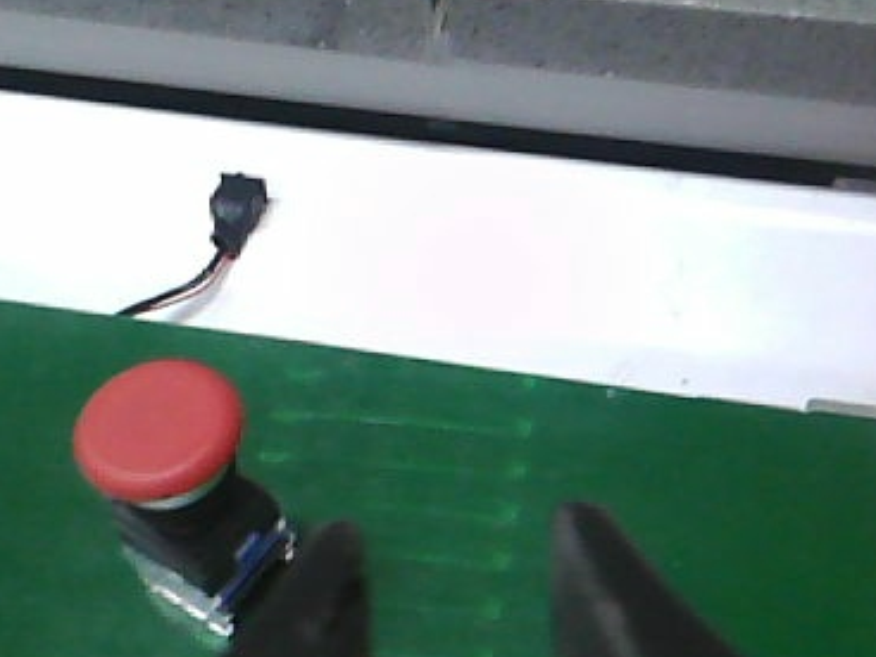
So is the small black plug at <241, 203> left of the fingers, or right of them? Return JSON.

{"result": "left"}

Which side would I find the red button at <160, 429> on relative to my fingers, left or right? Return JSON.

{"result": "left"}

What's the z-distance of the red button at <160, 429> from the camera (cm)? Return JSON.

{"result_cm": 26.0}

